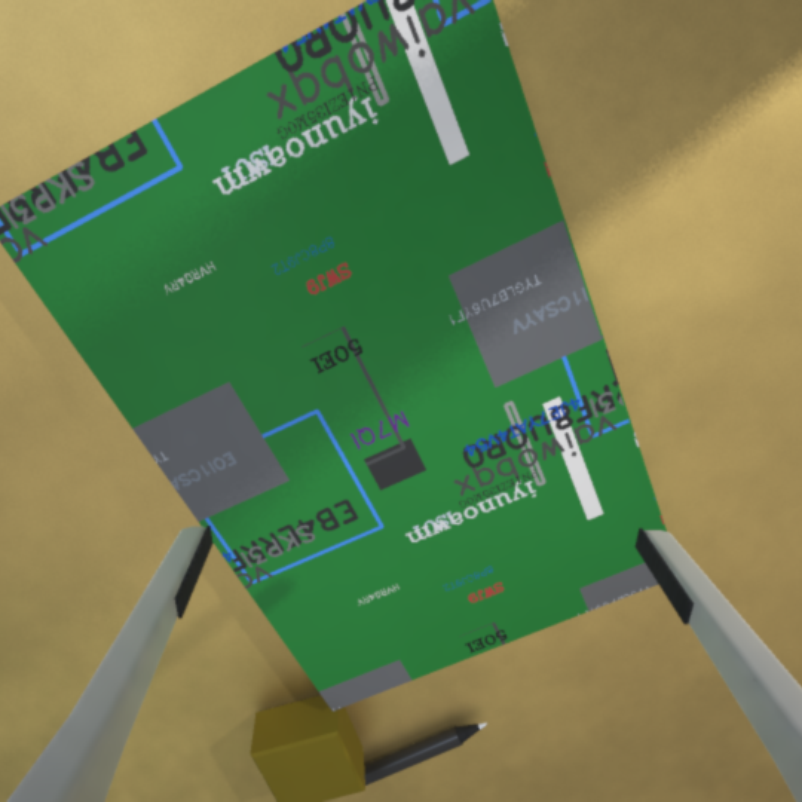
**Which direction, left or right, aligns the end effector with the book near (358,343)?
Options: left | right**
left

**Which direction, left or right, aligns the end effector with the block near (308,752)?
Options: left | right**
left

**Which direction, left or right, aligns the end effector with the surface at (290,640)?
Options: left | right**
left

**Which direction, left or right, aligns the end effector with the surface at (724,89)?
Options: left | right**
right

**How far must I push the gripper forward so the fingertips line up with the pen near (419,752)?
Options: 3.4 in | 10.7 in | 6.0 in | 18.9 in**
3.4 in

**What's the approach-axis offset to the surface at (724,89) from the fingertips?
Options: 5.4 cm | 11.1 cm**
11.1 cm

